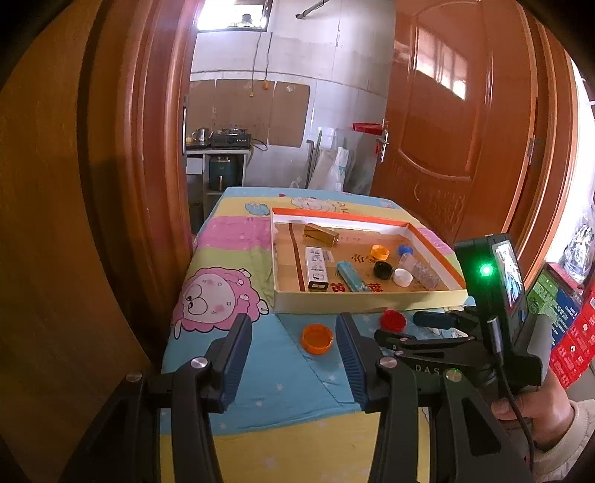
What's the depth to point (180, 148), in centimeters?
Looks like 23.0cm.
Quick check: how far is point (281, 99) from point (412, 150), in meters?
I'd say 1.503m.
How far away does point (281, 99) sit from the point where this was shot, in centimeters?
About 175.4cm.
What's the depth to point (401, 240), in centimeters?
That's 43.5cm.
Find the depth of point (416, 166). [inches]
33.2in or so.
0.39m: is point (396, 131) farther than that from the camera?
Yes
